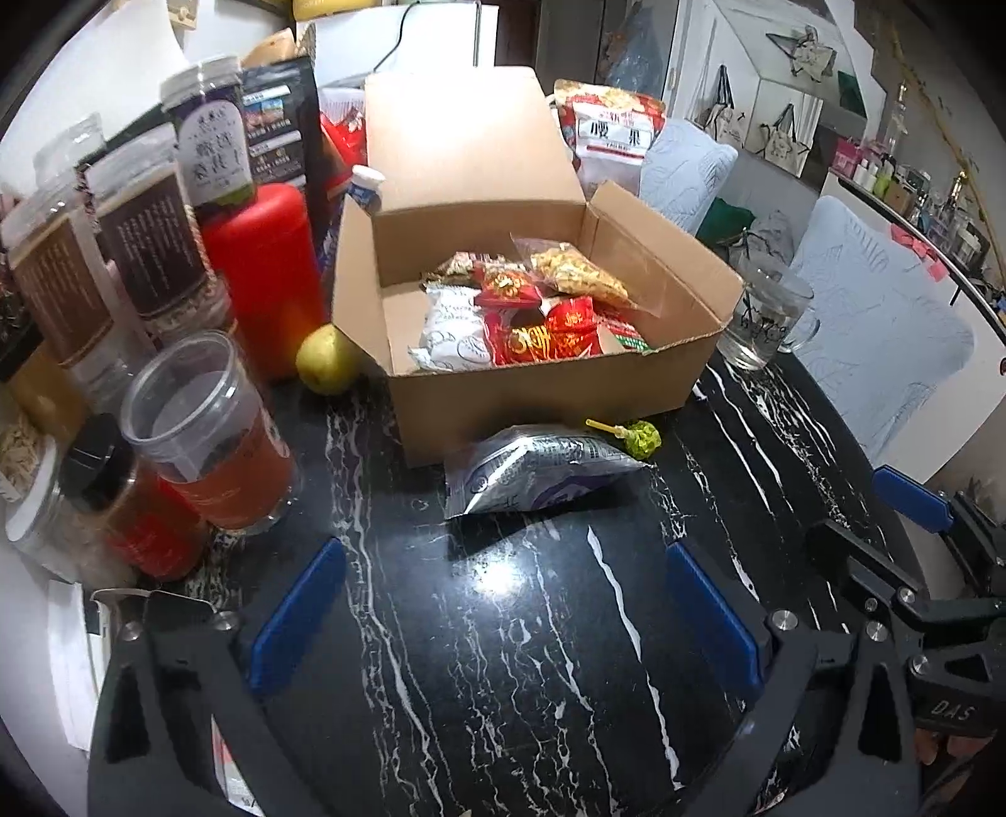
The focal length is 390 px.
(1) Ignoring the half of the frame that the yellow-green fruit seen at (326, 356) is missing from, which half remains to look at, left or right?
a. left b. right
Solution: a.
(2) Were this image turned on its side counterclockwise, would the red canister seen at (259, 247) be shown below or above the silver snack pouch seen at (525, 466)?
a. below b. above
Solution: a.
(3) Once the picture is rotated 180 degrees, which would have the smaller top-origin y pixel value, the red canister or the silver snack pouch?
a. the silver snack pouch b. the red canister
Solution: a.
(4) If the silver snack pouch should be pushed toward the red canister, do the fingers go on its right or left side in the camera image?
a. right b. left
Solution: a.
